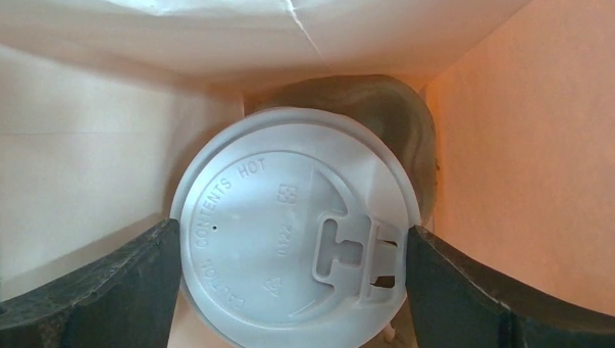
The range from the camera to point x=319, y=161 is 14.1 centimetres.
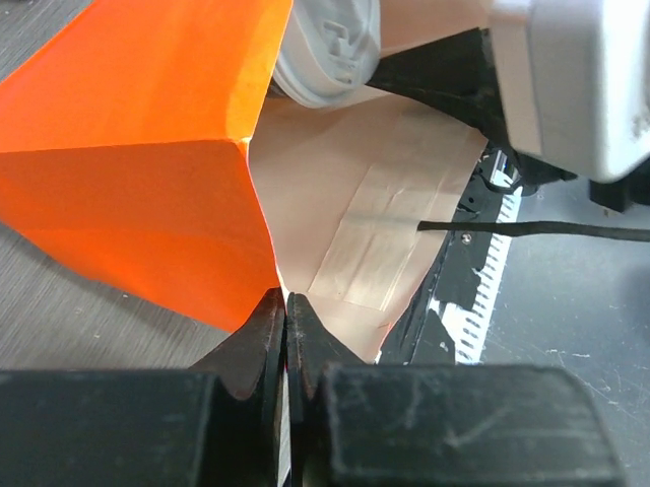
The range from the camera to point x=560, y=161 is 10.1 centimetres.
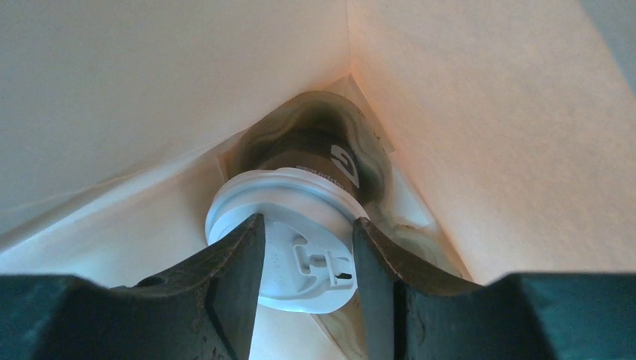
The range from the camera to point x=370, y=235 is 11.3 centimetres.
